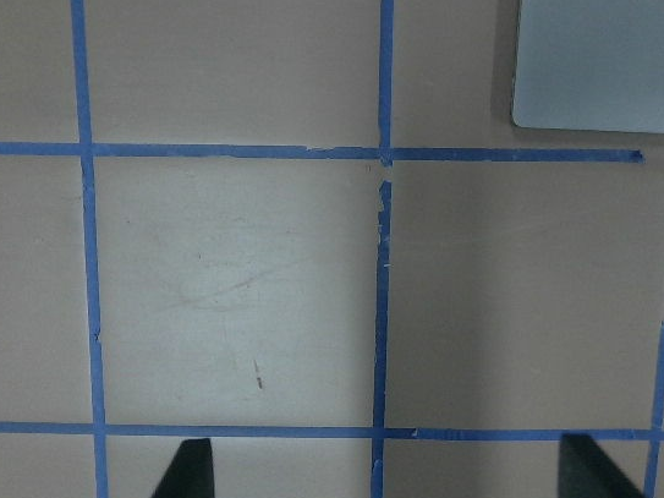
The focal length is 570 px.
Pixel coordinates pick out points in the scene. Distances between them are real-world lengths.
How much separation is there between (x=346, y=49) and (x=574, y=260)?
0.816ft

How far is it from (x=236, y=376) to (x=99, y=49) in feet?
0.93

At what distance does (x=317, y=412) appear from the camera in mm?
499

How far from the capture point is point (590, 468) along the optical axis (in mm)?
118

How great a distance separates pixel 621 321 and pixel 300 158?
301mm

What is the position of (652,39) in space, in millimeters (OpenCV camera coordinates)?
(239, -156, 419)

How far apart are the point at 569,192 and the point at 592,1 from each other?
143 mm

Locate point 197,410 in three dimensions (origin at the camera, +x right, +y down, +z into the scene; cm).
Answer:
(-11.6, 14.0, 50.0)

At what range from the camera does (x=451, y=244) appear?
0.46 metres

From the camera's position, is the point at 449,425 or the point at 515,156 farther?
the point at 449,425

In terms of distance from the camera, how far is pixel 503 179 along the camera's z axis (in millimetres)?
451

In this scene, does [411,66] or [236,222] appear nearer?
[411,66]

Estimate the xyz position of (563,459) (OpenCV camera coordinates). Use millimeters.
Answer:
(54, 49, 134)

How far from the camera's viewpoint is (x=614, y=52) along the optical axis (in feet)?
1.39

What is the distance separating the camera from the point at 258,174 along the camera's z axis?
1.492ft

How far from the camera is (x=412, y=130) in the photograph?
444 millimetres

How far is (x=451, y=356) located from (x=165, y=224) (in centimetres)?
26.2

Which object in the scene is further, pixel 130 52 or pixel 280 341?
pixel 280 341

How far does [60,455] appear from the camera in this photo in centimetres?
51.2

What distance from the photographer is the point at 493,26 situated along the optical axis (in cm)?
42.4

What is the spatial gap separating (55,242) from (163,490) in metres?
0.41
